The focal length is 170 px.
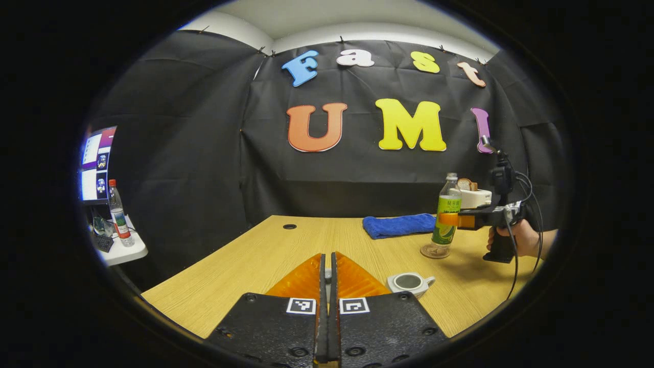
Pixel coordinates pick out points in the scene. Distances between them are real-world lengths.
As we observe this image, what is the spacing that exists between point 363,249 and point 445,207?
25.1 cm

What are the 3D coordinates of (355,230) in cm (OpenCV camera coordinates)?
(10.7, 17.8, 57.0)

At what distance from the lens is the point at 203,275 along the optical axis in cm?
21.5

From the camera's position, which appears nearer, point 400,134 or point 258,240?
point 258,240

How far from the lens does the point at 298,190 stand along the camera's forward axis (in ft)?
2.517

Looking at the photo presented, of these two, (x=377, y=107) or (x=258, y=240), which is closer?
(x=258, y=240)

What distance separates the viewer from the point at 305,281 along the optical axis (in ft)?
0.313

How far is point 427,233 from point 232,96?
1.184m

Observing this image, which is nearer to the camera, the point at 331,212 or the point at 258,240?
the point at 258,240

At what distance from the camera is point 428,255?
322mm

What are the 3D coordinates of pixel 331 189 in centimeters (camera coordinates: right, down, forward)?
(2.2, 0.9, 73.6)

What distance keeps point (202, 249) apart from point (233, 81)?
1.041 meters

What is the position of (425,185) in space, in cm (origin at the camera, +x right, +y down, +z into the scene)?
(45.2, -1.0, 64.6)

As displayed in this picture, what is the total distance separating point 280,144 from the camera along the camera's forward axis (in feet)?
2.546

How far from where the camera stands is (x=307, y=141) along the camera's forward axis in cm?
75.8

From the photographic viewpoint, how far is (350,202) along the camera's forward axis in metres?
0.728

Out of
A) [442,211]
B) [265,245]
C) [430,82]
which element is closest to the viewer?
[442,211]

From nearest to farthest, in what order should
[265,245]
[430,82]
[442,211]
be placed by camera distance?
[442,211]
[265,245]
[430,82]

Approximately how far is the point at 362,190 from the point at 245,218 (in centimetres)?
64.6

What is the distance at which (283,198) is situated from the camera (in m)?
0.801

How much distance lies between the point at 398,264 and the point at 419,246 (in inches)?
5.14

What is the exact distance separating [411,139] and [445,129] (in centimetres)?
21.0

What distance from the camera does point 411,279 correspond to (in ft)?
0.605
